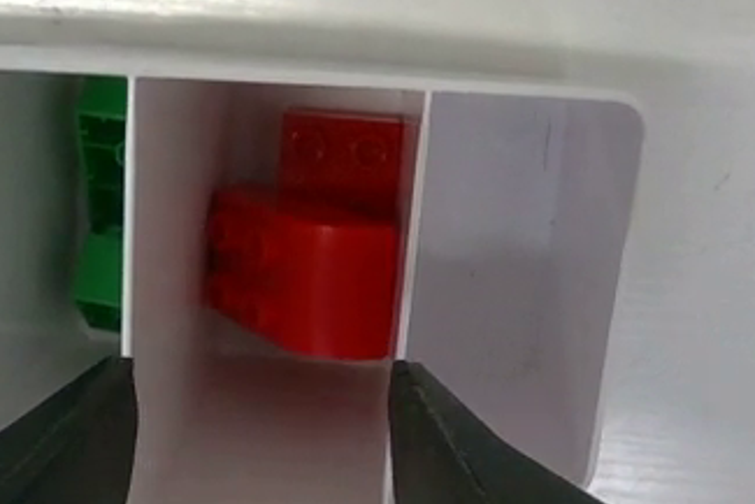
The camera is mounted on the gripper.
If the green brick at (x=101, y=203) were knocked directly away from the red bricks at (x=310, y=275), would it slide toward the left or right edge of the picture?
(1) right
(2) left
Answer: 2
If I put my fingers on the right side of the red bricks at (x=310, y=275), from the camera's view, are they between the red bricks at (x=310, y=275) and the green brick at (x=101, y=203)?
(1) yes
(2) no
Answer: 2
